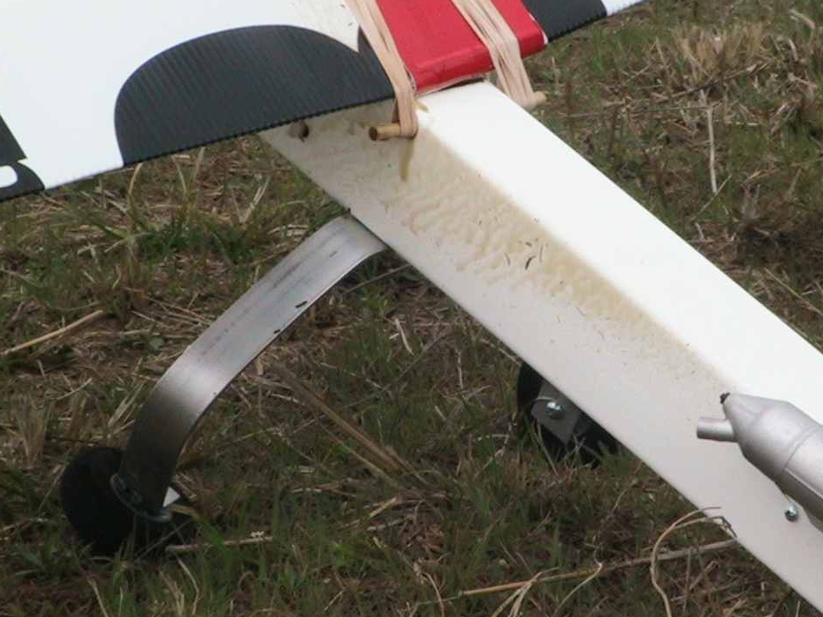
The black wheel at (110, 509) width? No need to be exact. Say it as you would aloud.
six centimetres
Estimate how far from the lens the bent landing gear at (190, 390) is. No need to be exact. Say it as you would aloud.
ninety-seven centimetres
